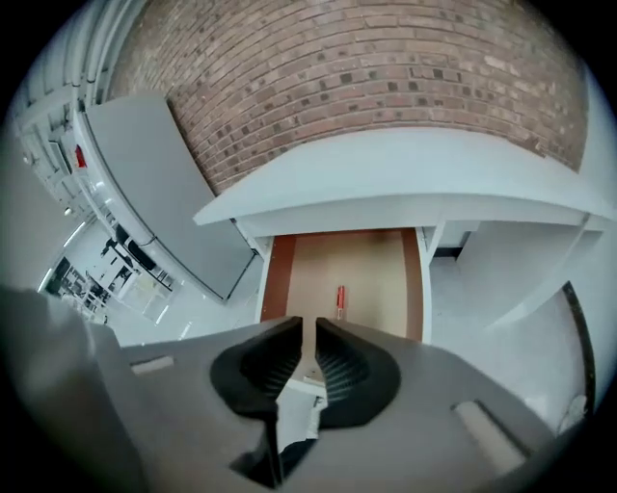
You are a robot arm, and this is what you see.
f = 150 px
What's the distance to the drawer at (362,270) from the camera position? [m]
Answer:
0.327 m
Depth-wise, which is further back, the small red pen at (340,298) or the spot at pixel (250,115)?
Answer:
the spot at pixel (250,115)
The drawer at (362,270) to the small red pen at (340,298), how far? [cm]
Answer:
8.5 cm
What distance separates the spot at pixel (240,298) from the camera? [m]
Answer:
1.019 m
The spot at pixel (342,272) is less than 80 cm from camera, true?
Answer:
yes
